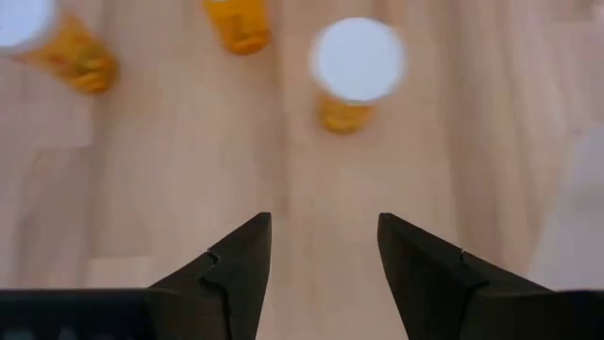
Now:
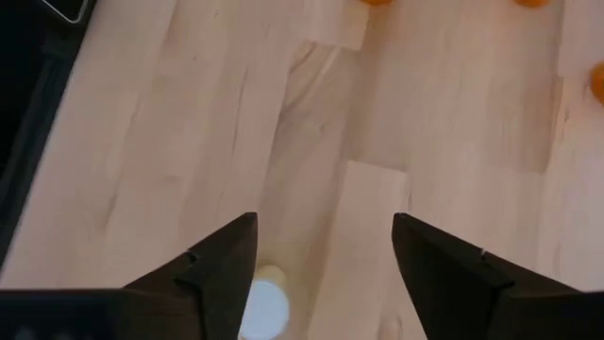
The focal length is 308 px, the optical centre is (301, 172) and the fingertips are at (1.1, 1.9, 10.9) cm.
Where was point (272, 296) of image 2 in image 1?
out of view
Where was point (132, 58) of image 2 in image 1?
out of view
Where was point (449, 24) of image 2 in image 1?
[172, 91]
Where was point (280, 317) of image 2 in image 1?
out of view
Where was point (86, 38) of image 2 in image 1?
out of view
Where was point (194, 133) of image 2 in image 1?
out of view
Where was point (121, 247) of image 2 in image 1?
out of view
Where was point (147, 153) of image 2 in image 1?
out of view
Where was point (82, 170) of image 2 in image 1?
out of view
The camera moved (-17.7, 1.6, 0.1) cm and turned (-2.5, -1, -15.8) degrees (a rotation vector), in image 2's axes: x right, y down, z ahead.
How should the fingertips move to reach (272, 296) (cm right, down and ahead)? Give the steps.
In image 1: out of view, so can't triangulate
Estimated depth ≈ 13.3 cm
Right of the camera = (x - centre x) * depth / focal length = (272 - 301) * 13.3 / 308 = -1.3 cm
Down from the camera = (y - centre y) * depth / focal length = (296 - 172) * 13.3 / 308 = 5.4 cm
Offset = (right, down, depth) - fingertips = (-1.3, 5.4, 13.3) - (1.1, 1.9, 10.9) = (-2.4, 3.5, 2.4) cm
Is that point where the fingertips would close? no
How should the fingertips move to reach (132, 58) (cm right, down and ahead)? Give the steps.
In image 1: out of view, so can't triangulate
Estimated depth ≈ 21.3 cm
Right of the camera ≈ -11.9 cm
Down from the camera ≈ -8.0 cm
Offset = (right, down, depth) - fingertips = (-11.9, -8.0, 21.3) - (1.1, 1.9, 10.9) = (-13.0, -9.9, 10.4) cm
Is that point where the fingertips would close? no
